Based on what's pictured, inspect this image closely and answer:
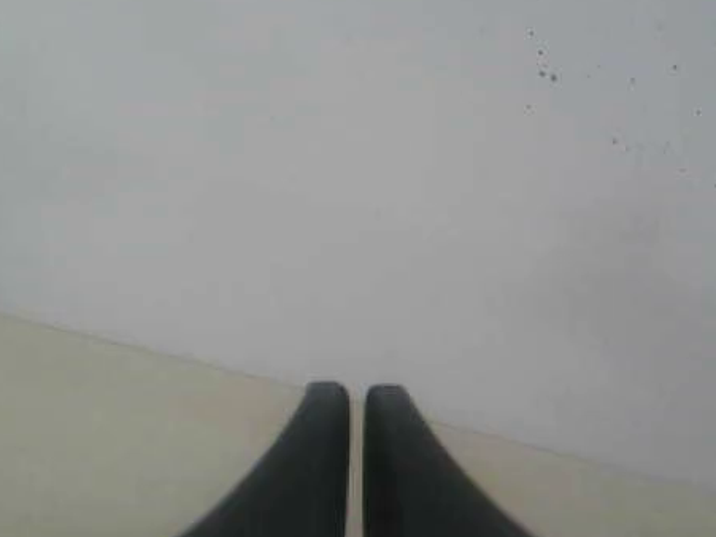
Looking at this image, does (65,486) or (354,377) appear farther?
(354,377)

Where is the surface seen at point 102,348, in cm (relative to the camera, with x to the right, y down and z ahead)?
(-23.5, 7.4, 72.7)

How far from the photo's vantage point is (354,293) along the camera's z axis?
69.9 cm

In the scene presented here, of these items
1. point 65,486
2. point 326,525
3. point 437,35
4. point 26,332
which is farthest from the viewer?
point 26,332

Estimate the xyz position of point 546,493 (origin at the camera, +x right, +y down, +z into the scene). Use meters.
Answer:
(0.154, 0.183, 0.639)

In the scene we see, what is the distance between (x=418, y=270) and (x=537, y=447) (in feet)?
0.645

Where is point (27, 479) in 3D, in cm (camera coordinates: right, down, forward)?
(-21.3, 13.6, 51.4)

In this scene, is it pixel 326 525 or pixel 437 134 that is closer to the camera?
pixel 326 525

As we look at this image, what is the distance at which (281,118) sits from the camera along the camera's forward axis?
658 mm

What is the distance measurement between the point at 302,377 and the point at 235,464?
15.5 cm

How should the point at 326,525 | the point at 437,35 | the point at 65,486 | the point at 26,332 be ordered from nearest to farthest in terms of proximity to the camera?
the point at 326,525 < the point at 65,486 < the point at 437,35 < the point at 26,332

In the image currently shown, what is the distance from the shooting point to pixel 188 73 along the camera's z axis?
2.162ft

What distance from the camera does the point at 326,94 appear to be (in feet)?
2.117

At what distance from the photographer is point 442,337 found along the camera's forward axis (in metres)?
0.699

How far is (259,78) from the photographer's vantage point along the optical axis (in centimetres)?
65.0

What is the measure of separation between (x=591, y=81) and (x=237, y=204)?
312 mm

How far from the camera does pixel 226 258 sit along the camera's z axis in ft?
2.317

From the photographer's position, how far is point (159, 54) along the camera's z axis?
0.658 metres

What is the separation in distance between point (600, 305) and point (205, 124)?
1.224 feet

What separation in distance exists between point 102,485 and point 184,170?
280 millimetres

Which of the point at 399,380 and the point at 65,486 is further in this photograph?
the point at 399,380

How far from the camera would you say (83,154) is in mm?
697

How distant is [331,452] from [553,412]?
0.645m
